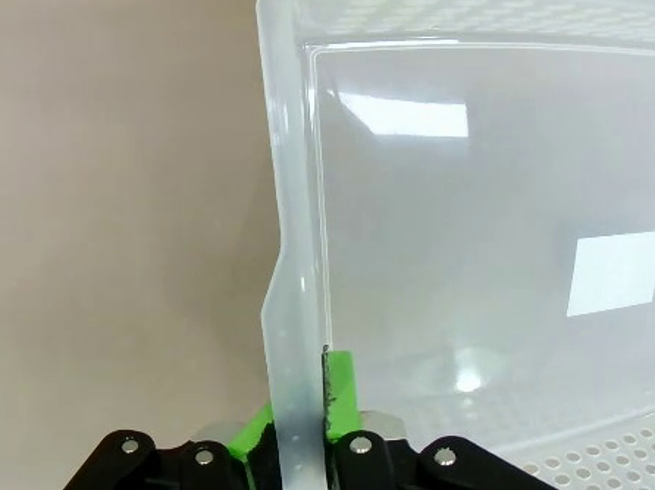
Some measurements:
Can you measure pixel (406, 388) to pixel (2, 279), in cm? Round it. 20 cm
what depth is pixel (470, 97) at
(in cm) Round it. 18 cm
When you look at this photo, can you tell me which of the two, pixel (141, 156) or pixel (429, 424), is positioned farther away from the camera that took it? Pixel (429, 424)
